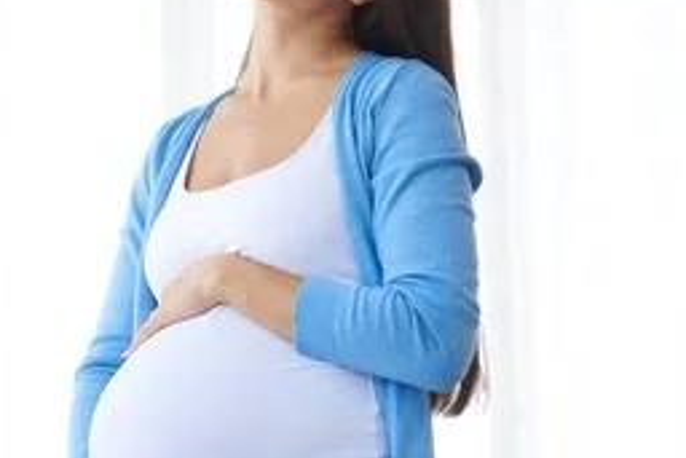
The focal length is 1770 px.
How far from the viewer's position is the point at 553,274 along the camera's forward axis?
14.3 ft

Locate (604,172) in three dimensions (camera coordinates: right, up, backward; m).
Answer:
(0.65, 0.14, -4.45)

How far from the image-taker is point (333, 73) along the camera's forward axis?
5.17ft

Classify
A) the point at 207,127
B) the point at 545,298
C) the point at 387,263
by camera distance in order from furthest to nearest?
the point at 545,298
the point at 207,127
the point at 387,263

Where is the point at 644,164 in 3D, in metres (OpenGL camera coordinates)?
(0.75, 0.16, -4.49)

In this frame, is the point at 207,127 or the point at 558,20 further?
the point at 558,20

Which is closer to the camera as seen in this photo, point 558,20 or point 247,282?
point 247,282

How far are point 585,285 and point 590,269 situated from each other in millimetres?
43

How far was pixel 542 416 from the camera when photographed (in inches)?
171

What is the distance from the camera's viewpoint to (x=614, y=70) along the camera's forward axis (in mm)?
4493

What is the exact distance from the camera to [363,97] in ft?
4.86

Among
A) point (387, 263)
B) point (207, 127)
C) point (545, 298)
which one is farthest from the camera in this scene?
point (545, 298)

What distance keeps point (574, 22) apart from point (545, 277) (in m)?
0.64

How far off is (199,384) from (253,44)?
0.39 meters

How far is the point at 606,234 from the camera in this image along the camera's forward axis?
4.43m

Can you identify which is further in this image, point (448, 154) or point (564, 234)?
point (564, 234)

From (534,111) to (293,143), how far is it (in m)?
2.94

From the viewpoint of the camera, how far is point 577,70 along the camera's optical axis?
4.43m

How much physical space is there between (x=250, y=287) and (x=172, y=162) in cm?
25

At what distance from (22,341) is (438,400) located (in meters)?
2.64

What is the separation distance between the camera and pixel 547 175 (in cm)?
439

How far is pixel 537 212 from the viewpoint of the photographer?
438cm

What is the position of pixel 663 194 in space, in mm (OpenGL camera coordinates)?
(797, 88, -4491)
